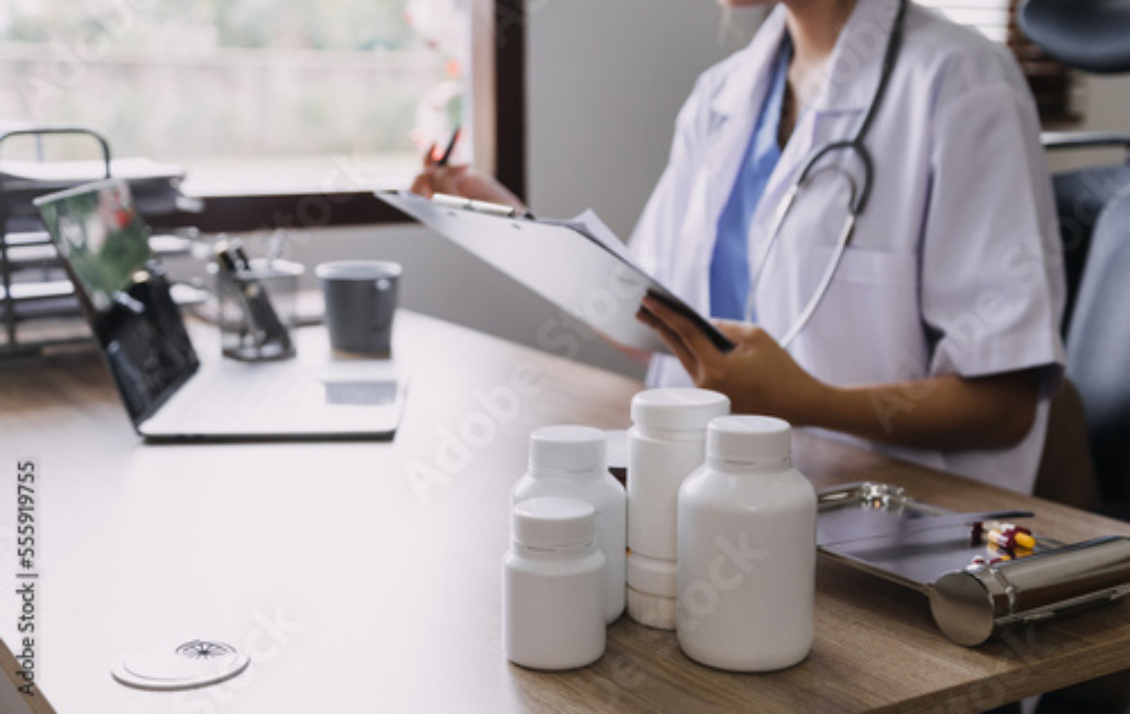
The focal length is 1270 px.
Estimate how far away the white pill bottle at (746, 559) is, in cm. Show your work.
Endpoints: (748, 415), (744, 672)
Physical size ≈ 15.3 cm
Size in the image = sqrt((748 - 744)^2 + (672 - 415)^2) = 257 px
Depth = focal length * physical size / size in the image = 1270 * 15.3 / 257 = 75.6 cm
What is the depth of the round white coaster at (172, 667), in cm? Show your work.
Endpoints: (111, 674), (250, 657)
Physical size ≈ 8.5 cm
Size in the image = sqrt((250 - 111)^2 + (674 - 657)^2) = 140 px
Depth = focal length * physical size / size in the image = 1270 * 8.5 / 140 = 77.1 cm
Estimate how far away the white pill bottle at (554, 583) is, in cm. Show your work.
Endpoints: (554, 496), (554, 670)
Physical size ≈ 10.4 cm
Size in the image = 670 - 496 = 174 px
Depth = focal length * physical size / size in the image = 1270 * 10.4 / 174 = 75.9 cm
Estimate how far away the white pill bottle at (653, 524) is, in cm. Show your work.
Endpoints: (691, 389), (633, 619)
Physical size ≈ 15.3 cm
Size in the image = sqrt((691 - 633)^2 + (619 - 389)^2) = 237 px
Depth = focal length * physical size / size in the image = 1270 * 15.3 / 237 = 82.0 cm
